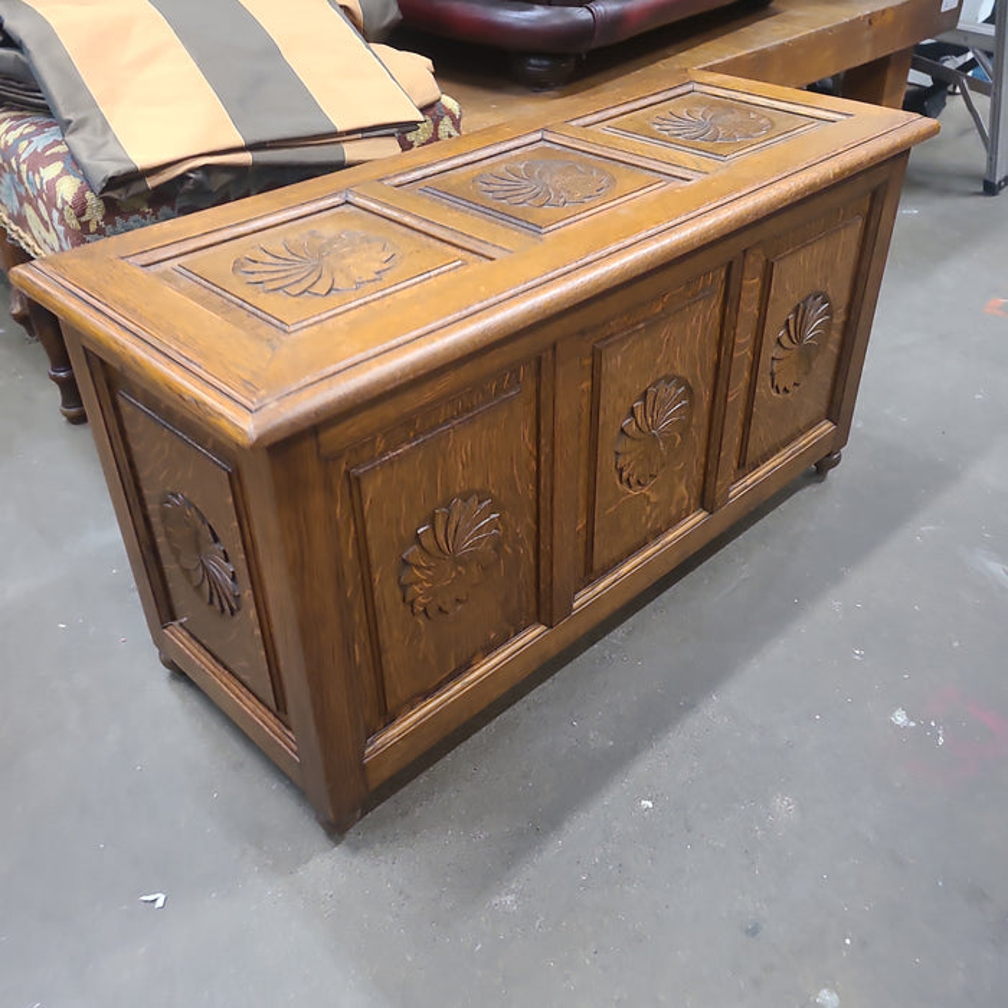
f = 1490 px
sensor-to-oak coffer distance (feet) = 4.8
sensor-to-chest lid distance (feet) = 4.9
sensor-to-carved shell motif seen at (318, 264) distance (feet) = 4.8
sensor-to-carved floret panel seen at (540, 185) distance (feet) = 5.4
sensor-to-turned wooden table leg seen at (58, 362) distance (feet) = 7.4
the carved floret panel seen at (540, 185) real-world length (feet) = 1.0
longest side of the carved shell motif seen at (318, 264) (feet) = 0.5
